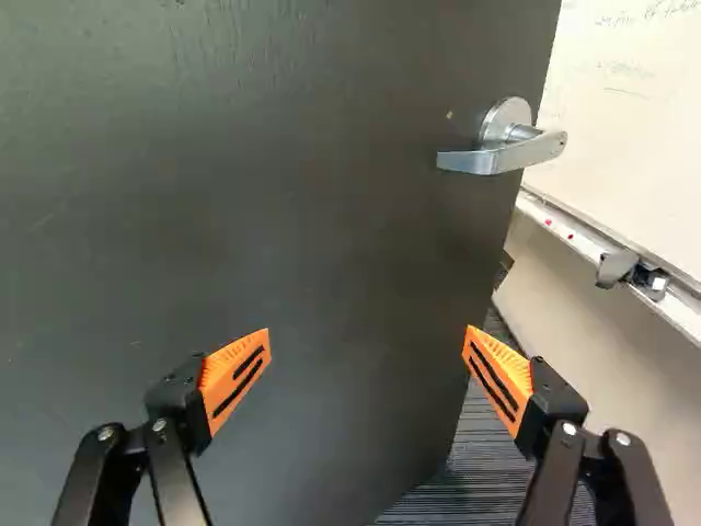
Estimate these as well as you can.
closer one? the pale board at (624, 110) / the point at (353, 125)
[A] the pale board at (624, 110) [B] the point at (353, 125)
B
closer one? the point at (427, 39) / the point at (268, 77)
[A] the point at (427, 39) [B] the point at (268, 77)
B
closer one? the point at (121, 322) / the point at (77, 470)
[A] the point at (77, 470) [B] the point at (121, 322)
A
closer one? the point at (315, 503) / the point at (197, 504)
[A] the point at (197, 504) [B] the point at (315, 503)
A
